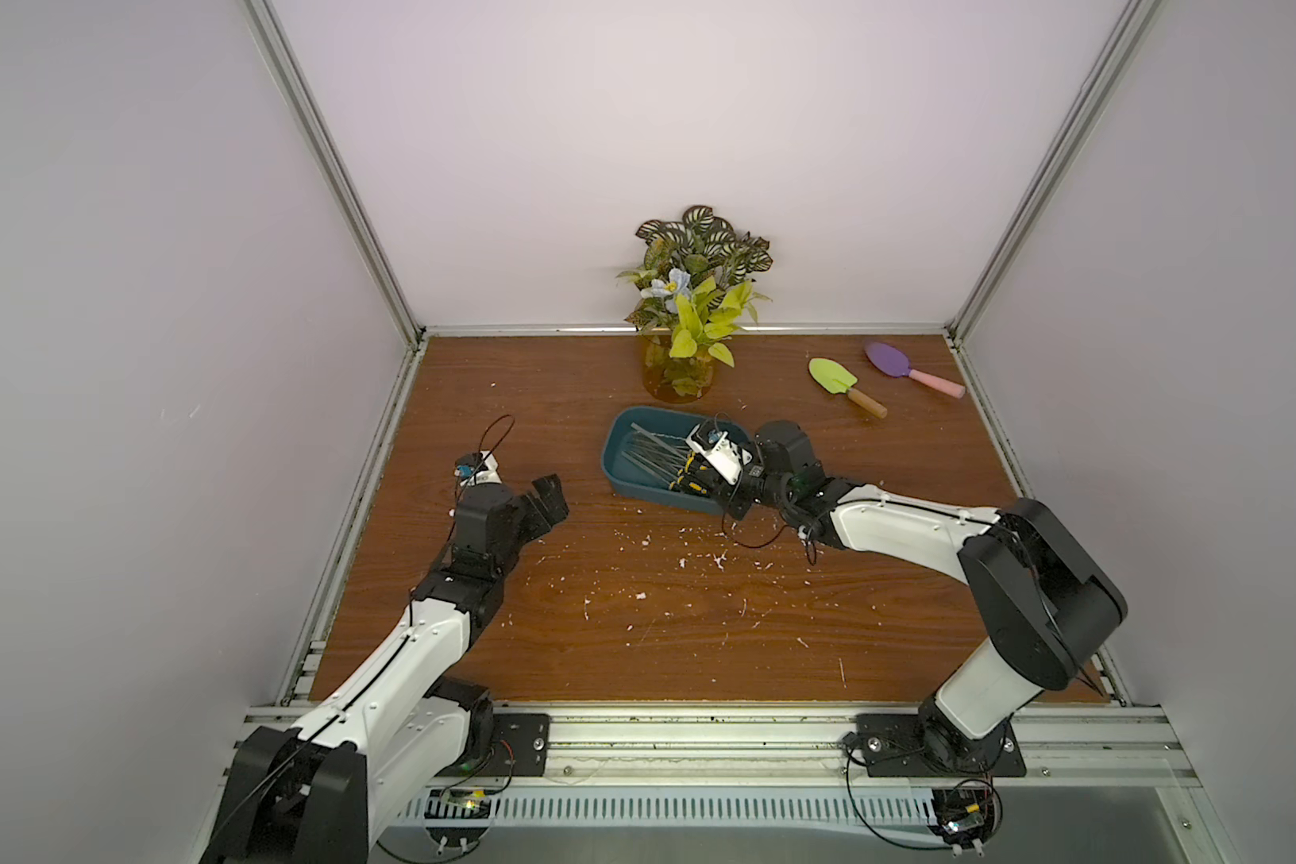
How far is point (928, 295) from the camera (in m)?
1.190
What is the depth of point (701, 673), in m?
0.813
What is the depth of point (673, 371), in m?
1.098
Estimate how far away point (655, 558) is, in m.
0.930
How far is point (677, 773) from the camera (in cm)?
74.3
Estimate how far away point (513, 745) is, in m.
0.750
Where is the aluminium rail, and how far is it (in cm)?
(571, 746), 77.0 cm
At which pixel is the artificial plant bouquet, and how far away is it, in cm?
(696, 273), 106.0 cm
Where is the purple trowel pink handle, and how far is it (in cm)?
(884, 356), 119.0 cm
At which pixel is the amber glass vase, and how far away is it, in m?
(680, 381), 1.120 m
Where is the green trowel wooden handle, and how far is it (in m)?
(838, 379), 1.153 m
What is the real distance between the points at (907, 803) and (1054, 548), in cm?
44.8
